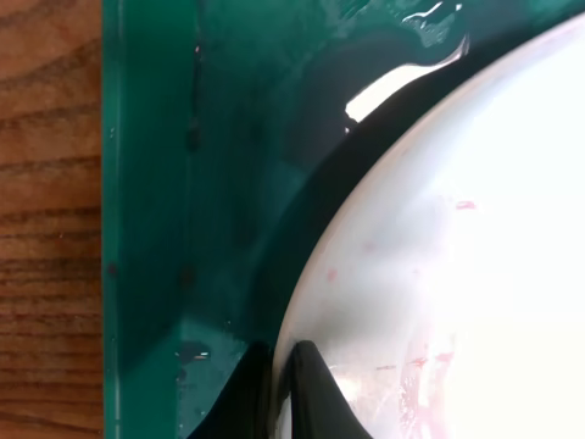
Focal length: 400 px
Q: how far is the tray floor seen at 205,183 from pixel 436,331 in real life
(in centimeters) Number only.
A: 6.7
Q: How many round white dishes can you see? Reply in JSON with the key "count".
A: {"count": 1}
Q: I want to know how far pixel 436,331 is from the camera. (in centimeters) Number only.
A: 9.9
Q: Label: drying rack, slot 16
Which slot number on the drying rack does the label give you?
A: The label gives slot 16.
Q: What's the camera depth reading for the tray floor seen at 205,183 in centimeters? Number only.
A: 9.1
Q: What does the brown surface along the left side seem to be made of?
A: It seems to be made of wood.
Q: I need the actual distance from pixel 530,407 to pixel 404,42, not the on-screen one. (in centimeters) Number only.
A: 10.1
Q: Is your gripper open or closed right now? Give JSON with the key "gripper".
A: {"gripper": "closed"}
